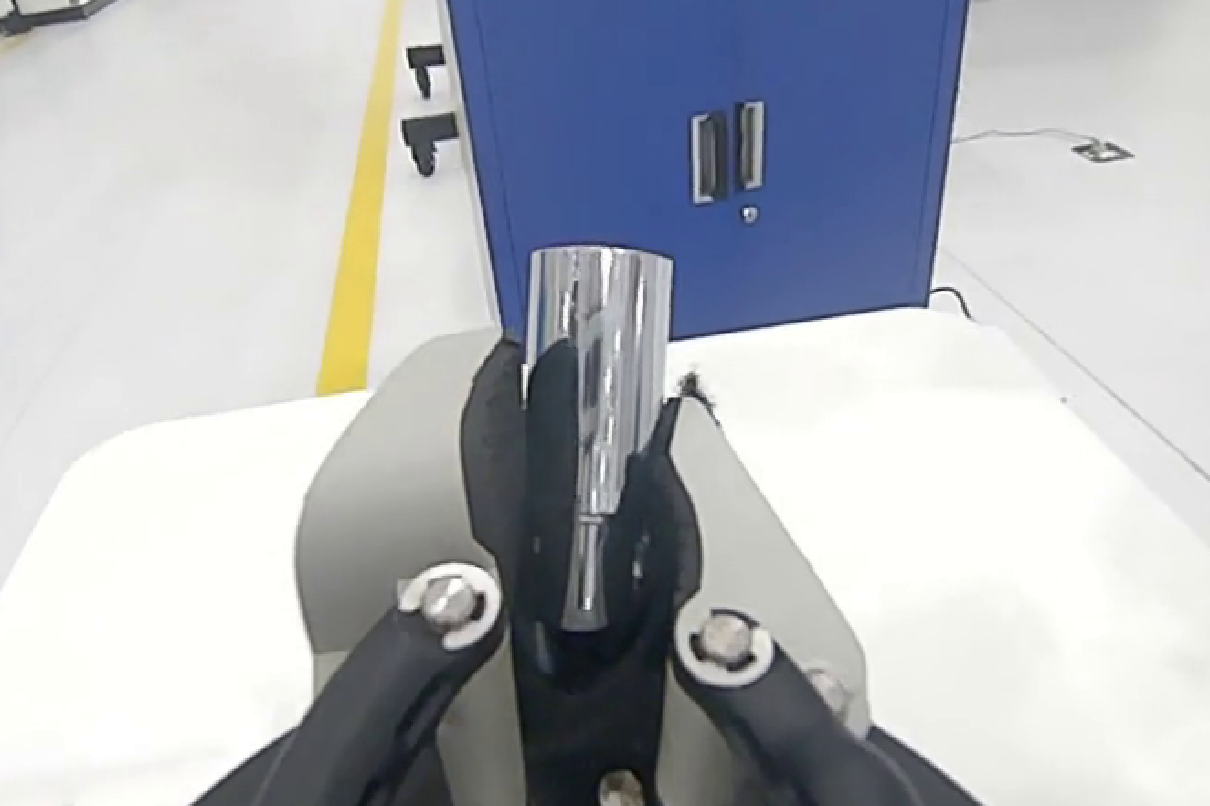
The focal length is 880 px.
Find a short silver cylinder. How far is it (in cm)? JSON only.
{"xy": [594, 296], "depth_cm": 11.7}
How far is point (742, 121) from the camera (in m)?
1.08
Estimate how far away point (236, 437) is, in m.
0.55
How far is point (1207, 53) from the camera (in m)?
3.06
